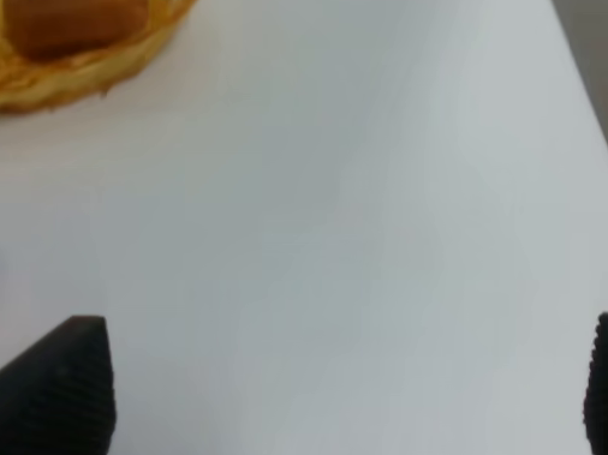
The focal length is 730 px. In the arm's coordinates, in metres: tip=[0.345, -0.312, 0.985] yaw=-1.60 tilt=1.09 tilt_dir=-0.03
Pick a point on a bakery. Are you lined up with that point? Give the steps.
Bakery: pixel (76, 10)
Where the gripper would land if lowered vertically: below the picture
Gap right in the picture ≈ -0.137 m
Gap up in the picture ≈ 0.277 m
Picture right, in the arm's axes = (cos(yaw), sin(yaw)) = (cos(-1.60), sin(-1.60)) = (-0.029, -1.000)
Picture up, in the arm's axes = (-sin(yaw), cos(yaw)) = (1.000, -0.029)
Move = gap right × picture right + gap up × picture up = -0.137 × (-0.029, -1.000) + 0.277 × (1.000, -0.029) = (0.281, 0.129) m
Goal = tip + move = (0.345, -0.312) + (0.281, 0.129) = (0.626, -0.183) m
Length of the move = √(0.281² + 0.129²) = 0.309 m
Lined up (within 0.02 m)? 0.309 ≥ 0.02, so no
